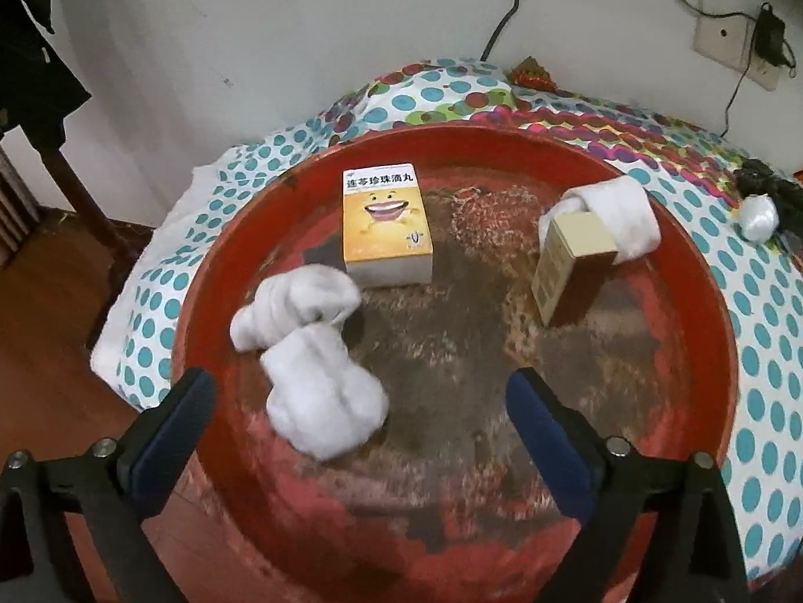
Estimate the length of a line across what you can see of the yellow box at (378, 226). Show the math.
Physical size ~ 5.0 cm
Endpoints: (343, 229), (426, 222)
Apparent size = sqrt((426 - 343)**2 + (229 - 222)**2) = 83 px
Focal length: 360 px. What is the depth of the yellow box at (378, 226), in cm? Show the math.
Depth = focal length * physical size / apparent size = 360 * 5.0 / 83 = 21.7 cm
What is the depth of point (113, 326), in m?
0.412
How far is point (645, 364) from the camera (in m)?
0.158
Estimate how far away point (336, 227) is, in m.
0.262
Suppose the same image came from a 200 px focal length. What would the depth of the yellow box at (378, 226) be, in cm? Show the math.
Depth = focal length * physical size / apparent size = 200 * 5.0 / 83 = 12.0 cm
